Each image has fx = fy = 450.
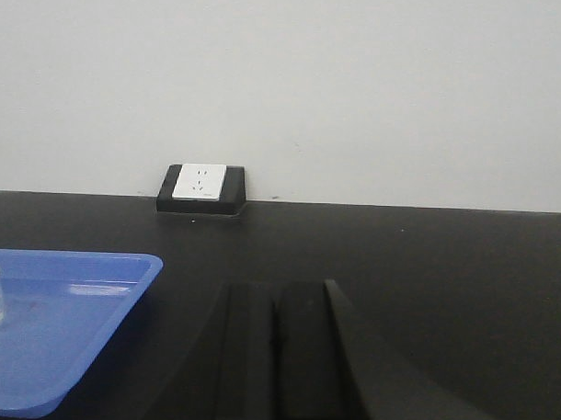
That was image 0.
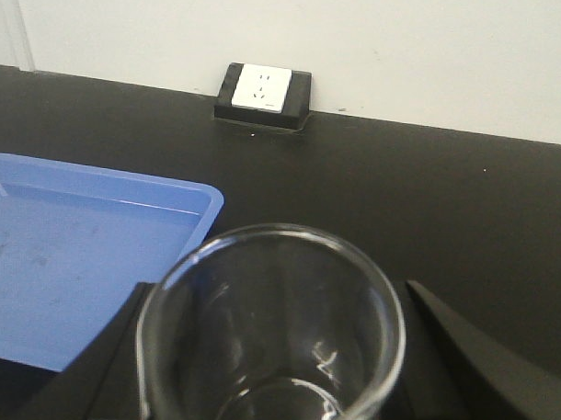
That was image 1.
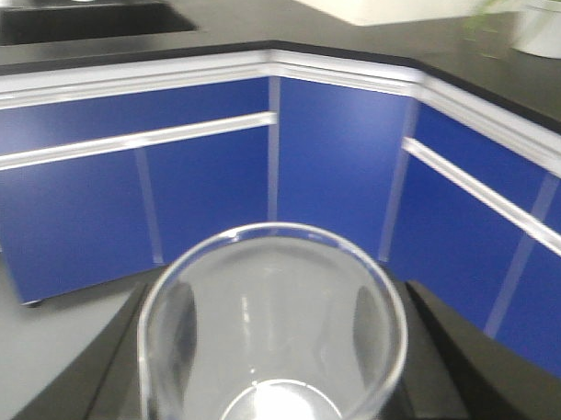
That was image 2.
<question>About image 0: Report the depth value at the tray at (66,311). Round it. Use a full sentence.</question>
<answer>The camera is separated from the tray at (66,311) by 50 centimetres.</answer>
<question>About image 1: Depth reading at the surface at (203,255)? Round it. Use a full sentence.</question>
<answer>The distance between the lens and the surface at (203,255) is 11 centimetres.</answer>
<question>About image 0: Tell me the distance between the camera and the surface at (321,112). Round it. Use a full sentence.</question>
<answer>The distance from the camera to the surface at (321,112) is 82 centimetres.</answer>
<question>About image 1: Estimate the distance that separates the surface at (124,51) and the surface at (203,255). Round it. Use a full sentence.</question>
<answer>A string stretched from the surface at (124,51) to the surface at (203,255) would measure 84 centimetres.</answer>
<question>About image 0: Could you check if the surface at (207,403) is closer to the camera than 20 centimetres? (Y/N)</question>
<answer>Y.</answer>
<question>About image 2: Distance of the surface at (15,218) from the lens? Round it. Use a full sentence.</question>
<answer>Along the camera's viewing axis, the surface at (15,218) is 113 centimetres out.</answer>
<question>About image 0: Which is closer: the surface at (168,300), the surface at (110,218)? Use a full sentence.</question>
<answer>Depth-wise, of the surface at (168,300) and the surface at (110,218), the nearer is the surface at (168,300).</answer>
